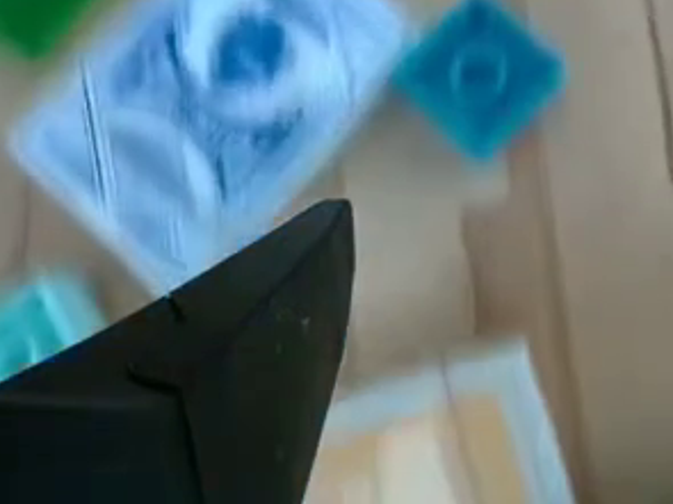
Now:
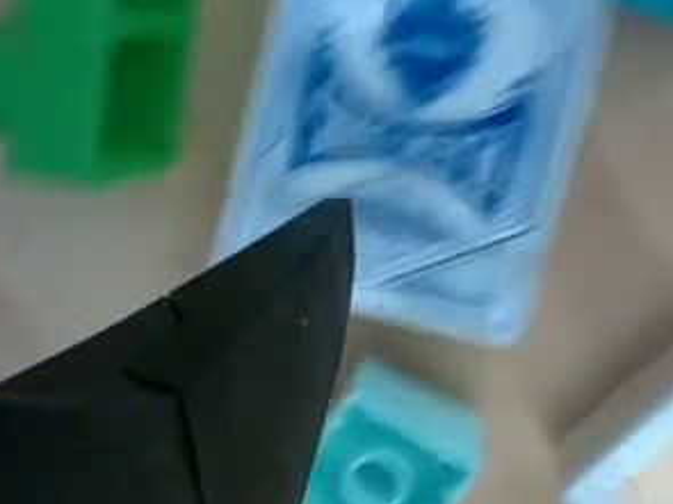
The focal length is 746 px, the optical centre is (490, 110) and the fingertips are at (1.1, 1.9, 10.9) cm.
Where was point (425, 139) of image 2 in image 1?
[212, 124]
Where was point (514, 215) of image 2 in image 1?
[239, 209]
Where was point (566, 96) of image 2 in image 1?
[316, 136]
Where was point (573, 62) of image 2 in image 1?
[336, 114]
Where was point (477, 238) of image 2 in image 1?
[207, 213]
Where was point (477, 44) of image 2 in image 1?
[275, 71]
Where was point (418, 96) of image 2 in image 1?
[217, 89]
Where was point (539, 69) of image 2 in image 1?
[310, 109]
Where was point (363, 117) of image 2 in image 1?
[180, 88]
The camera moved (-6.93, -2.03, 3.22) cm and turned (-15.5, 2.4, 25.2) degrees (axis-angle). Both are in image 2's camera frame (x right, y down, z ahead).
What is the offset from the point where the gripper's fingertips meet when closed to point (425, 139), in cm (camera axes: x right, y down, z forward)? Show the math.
In image 1: (212, 124)
Lens distortion: small
Corrected for the turn = (212, 124) rotated by (15.5, -2.4, -25.2) degrees = (163, 53)
Shift in x = 163 - 425 = -262 px
Pixels from centre = 163 - 490 = -327 px
Depth = (focal length * move right - pixels from centre * move ahead) / shift = (746 * (-6.93) - (-327) * 3.22) / (-262) = (-5169.78 - (-1052.94)) / (-262) = -4116.84 / (-262) = 15.7 cm
Right of the camera = (x - centre x) * depth / focal length = (425 - 490) * 15.7 / 746 = -1.4 cm
Down from the camera = (y - centre y) * depth / focal length = (139 - 110) * 15.7 / 746 = 0.6 cm
Offset = (right, down, depth) - fingertips = (-1.4, 0.6, 15.7) - (1.1, 1.9, 10.9) = (-2.5, -1.3, 4.8) cm
If I closed now, would that point be between the fingertips? no
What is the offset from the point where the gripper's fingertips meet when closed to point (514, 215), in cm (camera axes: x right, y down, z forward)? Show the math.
In image 1: (239, 209)
Lens distortion: small
Corrected for the turn = (239, 209) rotated by (15.5, -2.4, -25.2) degrees = (232, 117)
Shift in x = 232 - 514 = -282 px
Pixels from centre = 232 - 490 = -258 px
Depth = (focal length * move right - pixels from centre * move ahead) / shift = (746 * (-6.93) - (-258) * 3.22) / (-282) = (-5169.78 - (-830.76)) / (-282) = -4339.02 / (-282) = 15.4 cm
Right of the camera = (x - centre x) * depth / focal length = (514 - 490) * 15.4 / 746 = 0.5 cm
Down from the camera = (y - centre y) * depth / focal length = (215 - 110) * 15.4 / 746 = 2.2 cm
Offset = (right, down, depth) - fingertips = (0.5, 2.2, 15.4) - (1.1, 1.9, 10.9) = (-0.6, 0.3, 4.5) cm
If I closed now, would that point be between the fingertips? no
